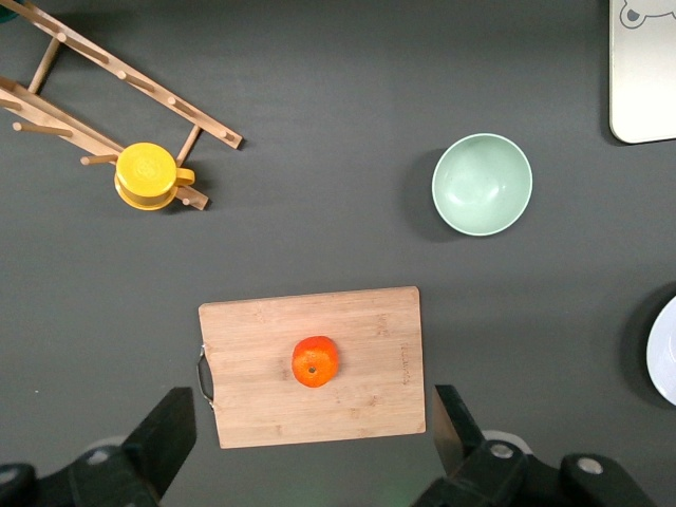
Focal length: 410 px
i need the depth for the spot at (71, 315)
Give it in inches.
24.6

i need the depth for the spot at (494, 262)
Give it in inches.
24.3

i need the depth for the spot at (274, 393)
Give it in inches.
25.1

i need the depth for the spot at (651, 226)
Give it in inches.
24.0

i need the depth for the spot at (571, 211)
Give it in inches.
23.8

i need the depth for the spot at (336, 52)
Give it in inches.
22.2

